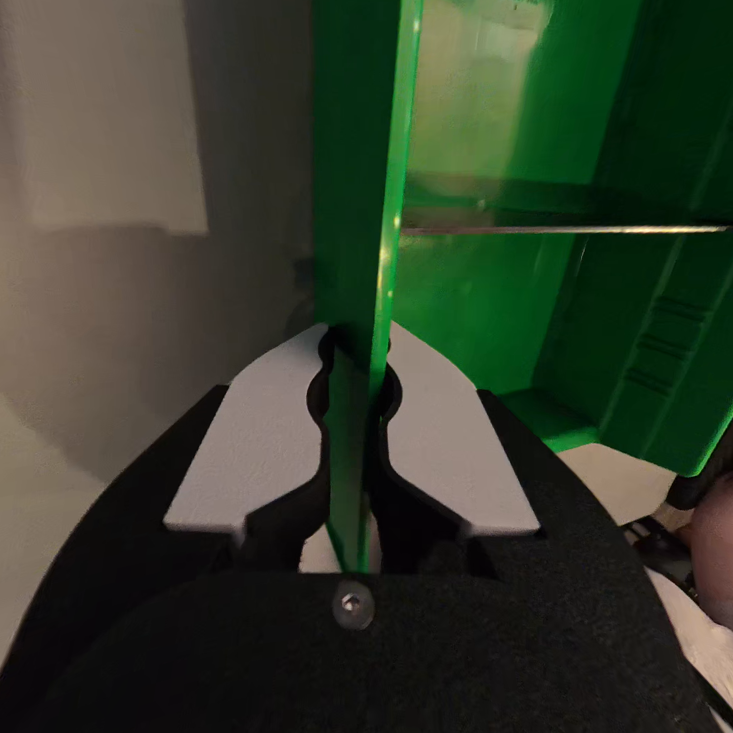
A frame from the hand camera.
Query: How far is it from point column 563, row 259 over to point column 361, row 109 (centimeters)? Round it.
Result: 18 cm
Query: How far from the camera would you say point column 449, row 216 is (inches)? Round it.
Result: 6 in
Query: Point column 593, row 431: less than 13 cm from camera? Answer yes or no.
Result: no
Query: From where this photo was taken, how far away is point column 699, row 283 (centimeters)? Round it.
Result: 19 cm
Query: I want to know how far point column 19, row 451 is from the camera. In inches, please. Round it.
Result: 6 in
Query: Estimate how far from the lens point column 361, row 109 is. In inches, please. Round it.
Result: 4 in
